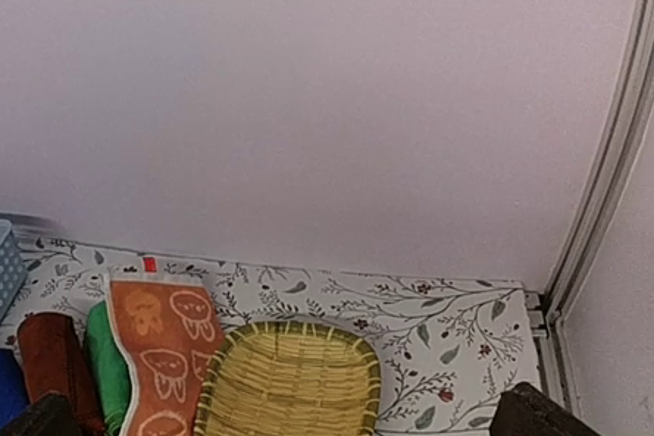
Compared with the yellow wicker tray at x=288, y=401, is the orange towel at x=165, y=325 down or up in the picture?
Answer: Up.
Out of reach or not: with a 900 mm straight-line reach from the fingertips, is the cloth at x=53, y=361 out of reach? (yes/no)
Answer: No.
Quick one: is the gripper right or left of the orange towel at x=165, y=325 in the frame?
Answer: Right.
